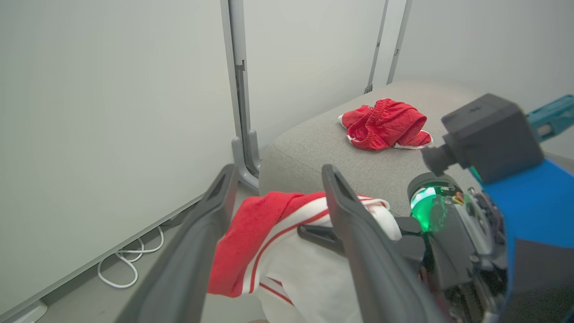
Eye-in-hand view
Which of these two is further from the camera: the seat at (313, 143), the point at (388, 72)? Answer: the point at (388, 72)
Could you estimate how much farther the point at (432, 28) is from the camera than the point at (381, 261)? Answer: roughly 109.9 centimetres
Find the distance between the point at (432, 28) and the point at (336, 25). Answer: roughly 58.4 centimetres
